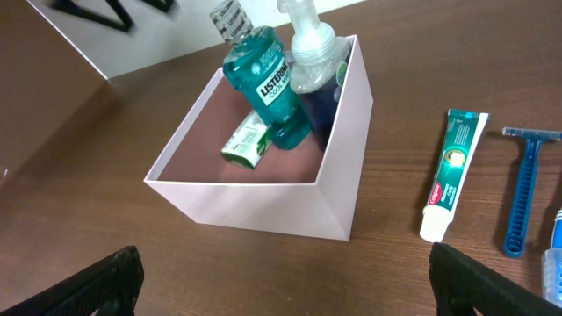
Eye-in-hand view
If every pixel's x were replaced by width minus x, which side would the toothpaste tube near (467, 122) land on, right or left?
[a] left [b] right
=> [a]
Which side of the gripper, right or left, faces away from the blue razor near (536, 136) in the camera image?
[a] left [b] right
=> [a]
